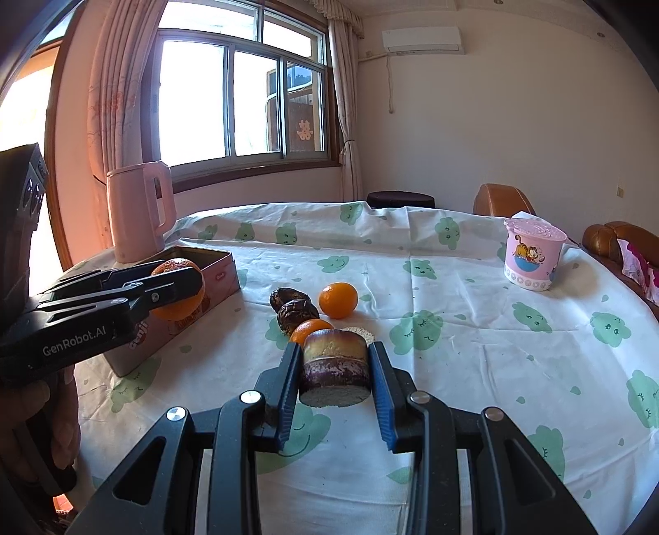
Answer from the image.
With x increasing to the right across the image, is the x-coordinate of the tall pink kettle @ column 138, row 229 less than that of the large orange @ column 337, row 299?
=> Yes
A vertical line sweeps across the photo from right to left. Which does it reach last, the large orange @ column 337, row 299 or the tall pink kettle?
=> The tall pink kettle
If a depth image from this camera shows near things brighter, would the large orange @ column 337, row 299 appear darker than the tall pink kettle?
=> No
